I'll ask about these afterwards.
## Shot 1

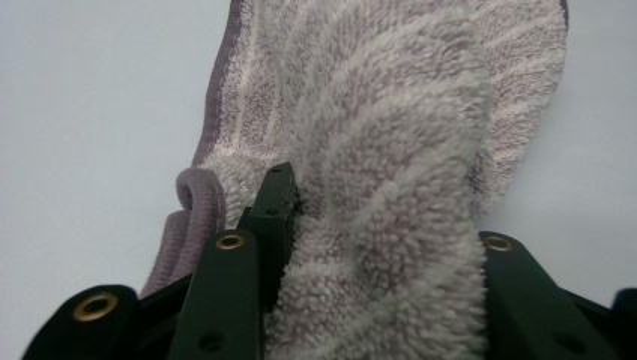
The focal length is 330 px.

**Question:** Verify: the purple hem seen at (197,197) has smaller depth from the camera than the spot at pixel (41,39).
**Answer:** Yes

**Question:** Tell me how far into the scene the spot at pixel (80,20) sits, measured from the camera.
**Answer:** 21 centimetres from the camera.

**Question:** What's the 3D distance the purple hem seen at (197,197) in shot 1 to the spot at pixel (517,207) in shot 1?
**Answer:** 12 centimetres or so.

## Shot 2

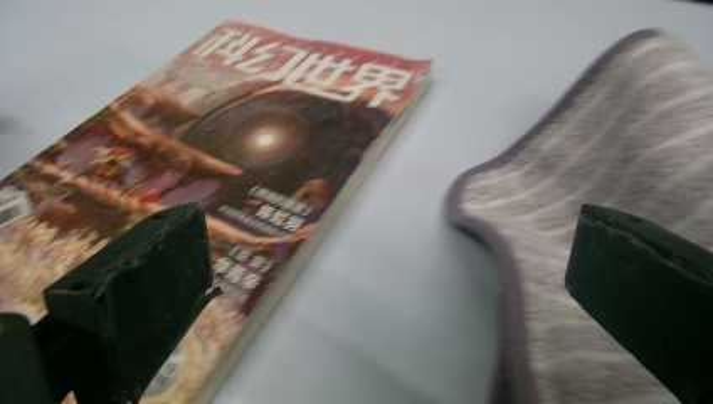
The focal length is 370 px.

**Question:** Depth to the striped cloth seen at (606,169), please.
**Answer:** The striped cloth seen at (606,169) sits about 15 centimetres away.

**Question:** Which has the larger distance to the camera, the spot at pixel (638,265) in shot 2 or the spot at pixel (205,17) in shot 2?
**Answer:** The more distant is the spot at pixel (205,17) in shot 2.

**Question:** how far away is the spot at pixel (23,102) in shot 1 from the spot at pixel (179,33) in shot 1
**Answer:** Just about 9 centimetres.

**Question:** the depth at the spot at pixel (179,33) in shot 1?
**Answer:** About 19 centimetres.

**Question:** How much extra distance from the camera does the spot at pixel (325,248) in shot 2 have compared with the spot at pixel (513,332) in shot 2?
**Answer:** By about 6 centimetres.

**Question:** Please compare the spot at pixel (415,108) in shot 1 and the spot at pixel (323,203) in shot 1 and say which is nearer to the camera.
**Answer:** I'd say the spot at pixel (415,108) in shot 1.

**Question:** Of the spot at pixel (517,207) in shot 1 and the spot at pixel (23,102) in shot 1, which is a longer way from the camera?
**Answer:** The spot at pixel (23,102) in shot 1 sits farther back.

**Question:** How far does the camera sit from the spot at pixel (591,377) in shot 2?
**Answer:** It's 11 centimetres away.

